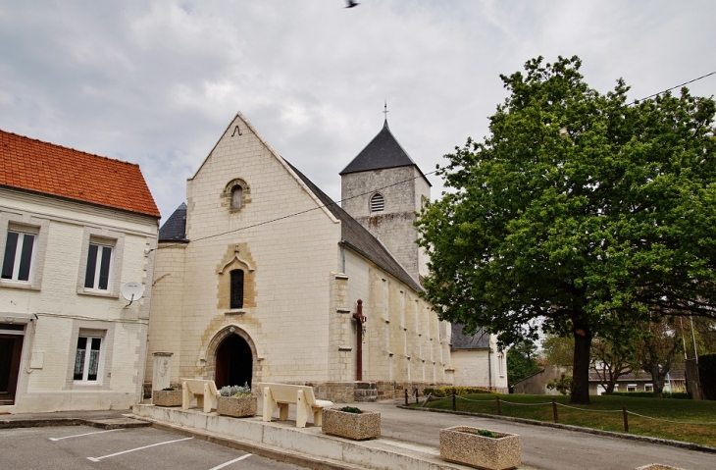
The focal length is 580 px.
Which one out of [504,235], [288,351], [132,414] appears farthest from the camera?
[288,351]

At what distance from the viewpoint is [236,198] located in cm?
2570

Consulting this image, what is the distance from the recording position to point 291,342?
74.8 feet

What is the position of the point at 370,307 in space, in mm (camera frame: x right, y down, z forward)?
(575, 3403, 27141)

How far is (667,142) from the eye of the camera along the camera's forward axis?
17.3 metres

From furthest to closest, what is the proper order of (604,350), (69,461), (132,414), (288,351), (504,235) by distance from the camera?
(604,350)
(288,351)
(504,235)
(132,414)
(69,461)

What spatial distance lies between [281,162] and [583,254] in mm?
13596

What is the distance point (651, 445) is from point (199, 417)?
32.2 feet

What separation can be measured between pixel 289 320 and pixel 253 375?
2.64 m

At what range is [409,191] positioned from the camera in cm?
3891

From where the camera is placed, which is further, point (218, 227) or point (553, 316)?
point (218, 227)

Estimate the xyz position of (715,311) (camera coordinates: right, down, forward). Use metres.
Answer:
(10.95, 2.34, 17.73)

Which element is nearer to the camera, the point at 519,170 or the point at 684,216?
the point at 684,216

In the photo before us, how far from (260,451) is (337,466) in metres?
2.01

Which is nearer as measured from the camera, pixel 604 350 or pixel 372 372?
pixel 372 372

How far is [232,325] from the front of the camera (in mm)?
23891

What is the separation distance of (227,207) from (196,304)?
14.5 feet

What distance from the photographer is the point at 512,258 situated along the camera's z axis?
1680cm

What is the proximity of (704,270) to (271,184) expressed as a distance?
16.6 m

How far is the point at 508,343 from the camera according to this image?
66.4 feet

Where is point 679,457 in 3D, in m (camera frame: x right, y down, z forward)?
(6.13, 4.25, 11.04)

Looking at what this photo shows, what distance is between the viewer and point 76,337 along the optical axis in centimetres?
1730

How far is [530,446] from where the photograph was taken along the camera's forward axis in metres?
11.3
